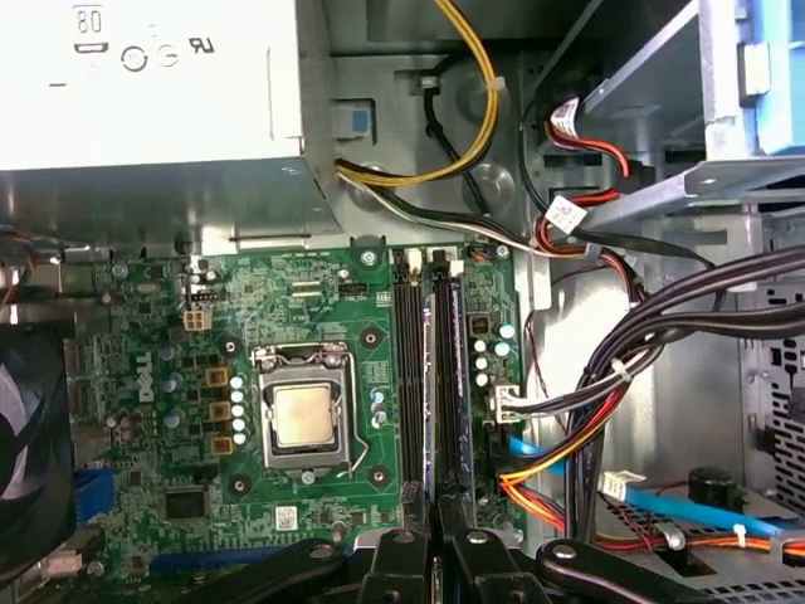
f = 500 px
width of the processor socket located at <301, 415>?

0.048 meters or so.

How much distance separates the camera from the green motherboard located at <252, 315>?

0.268 meters, roughly.

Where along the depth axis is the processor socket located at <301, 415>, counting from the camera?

The depth is 0.264 meters.

